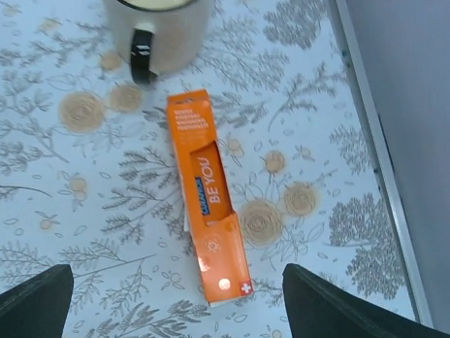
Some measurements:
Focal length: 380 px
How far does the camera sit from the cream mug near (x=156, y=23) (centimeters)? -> 26.4 centimeters
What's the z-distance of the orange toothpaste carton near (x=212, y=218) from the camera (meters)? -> 0.295 meters
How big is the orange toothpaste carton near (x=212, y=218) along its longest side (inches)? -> 6.8 inches
